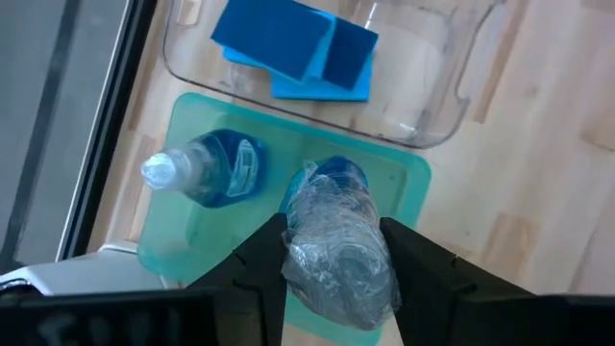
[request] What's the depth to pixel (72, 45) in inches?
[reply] approximately 16.6 in
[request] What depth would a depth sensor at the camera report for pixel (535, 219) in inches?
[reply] approximately 12.6 in
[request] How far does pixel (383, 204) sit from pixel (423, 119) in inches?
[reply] approximately 4.0 in
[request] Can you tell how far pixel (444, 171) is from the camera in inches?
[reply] approximately 13.2 in
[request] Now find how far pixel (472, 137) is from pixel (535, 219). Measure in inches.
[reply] approximately 4.2 in
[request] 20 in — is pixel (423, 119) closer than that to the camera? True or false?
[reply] true
